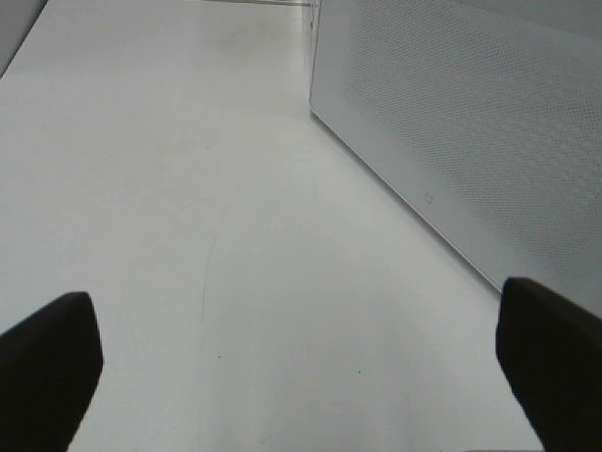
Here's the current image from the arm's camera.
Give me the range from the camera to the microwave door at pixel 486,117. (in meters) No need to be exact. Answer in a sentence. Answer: The camera sees the microwave door at pixel 486,117 at a depth of 0.34 meters.
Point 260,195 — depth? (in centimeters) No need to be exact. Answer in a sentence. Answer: Point 260,195 is at a depth of 47 centimeters.
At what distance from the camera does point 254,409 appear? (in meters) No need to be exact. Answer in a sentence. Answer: Looking through the camera, point 254,409 is about 0.35 meters away.
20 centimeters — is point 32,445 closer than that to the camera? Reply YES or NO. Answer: YES.
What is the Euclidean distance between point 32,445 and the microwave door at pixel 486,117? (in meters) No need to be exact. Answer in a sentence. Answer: The segment joining point 32,445 and the microwave door at pixel 486,117 has a length of 0.33 meters.
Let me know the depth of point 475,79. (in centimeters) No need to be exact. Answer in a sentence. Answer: From where the picture was taken, point 475,79 is about 34 centimeters away.
